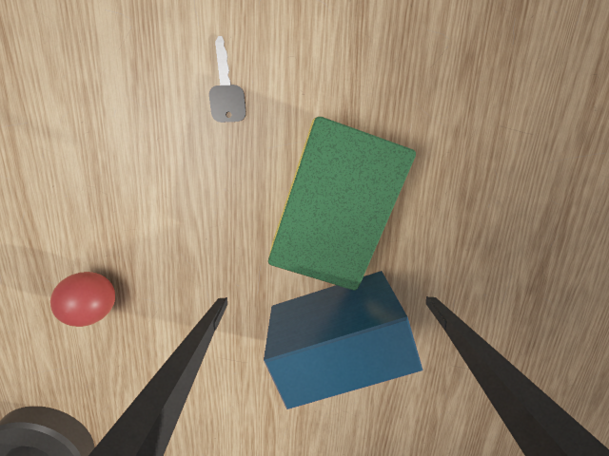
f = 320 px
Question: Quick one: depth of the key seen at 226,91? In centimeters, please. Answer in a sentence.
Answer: The distance between the lens and the key seen at 226,91 is 21.5 centimetres.

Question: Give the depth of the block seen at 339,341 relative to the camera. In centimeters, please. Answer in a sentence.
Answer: Looking through the camera, the block seen at 339,341 is about 19.9 centimetres away.

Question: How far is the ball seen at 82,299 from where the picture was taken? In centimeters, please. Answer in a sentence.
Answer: The ball seen at 82,299 sits 22.4 centimetres from the camera.

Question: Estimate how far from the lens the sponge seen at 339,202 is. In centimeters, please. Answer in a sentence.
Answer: The distance between the lens and the sponge seen at 339,202 is 20.5 centimetres.

